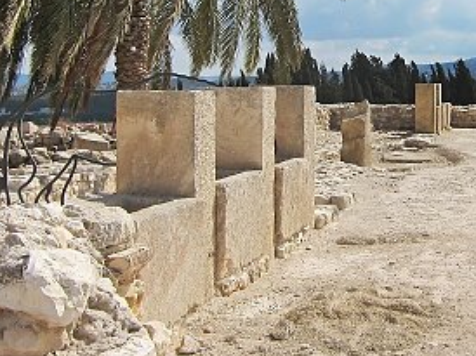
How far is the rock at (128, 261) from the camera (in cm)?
495.5
